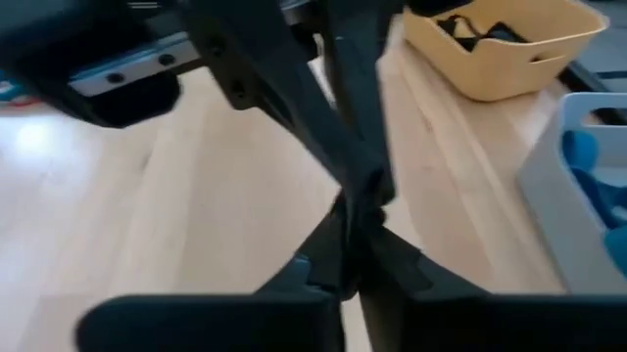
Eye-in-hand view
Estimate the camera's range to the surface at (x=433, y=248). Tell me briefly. That's 251 millimeters.
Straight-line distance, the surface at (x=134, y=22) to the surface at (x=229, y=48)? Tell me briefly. Around 40 millimeters.
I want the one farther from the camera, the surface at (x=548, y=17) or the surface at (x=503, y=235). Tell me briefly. I think the surface at (x=548, y=17).
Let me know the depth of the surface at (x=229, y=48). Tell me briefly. About 104 millimeters.
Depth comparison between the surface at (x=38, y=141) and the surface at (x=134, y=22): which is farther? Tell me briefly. The surface at (x=38, y=141), it's more distant.
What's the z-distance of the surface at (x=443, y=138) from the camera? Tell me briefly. Estimated at 328 millimeters.
